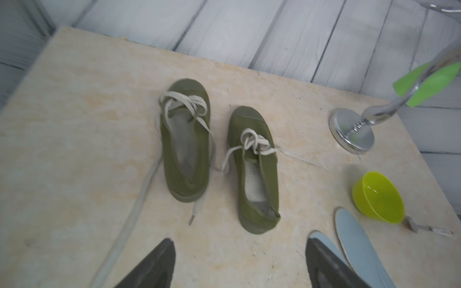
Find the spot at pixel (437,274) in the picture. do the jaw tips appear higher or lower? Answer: higher
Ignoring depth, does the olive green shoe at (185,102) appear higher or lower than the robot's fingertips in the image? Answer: higher
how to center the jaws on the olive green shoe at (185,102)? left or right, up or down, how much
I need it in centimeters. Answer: left: 8.2 cm; up: 3.4 cm
